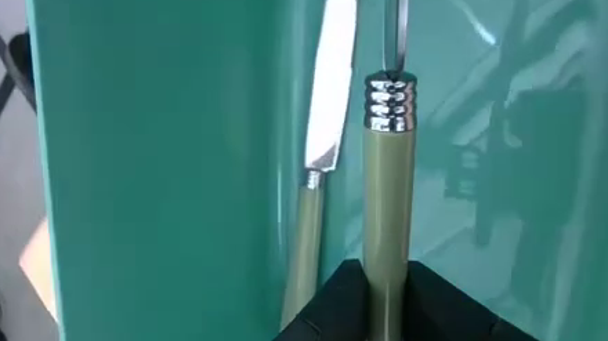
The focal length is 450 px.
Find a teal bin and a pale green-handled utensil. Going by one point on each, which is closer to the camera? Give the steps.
Teal bin: pixel (575, 51), depth ≈ 17.4 cm
Pale green-handled utensil: pixel (332, 69), depth ≈ 21.0 cm
Compare the depths: 17.4 < 21.0
Closer to the camera: teal bin
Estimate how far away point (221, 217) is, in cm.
20.8
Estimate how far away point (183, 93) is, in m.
0.180
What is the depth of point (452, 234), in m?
0.207
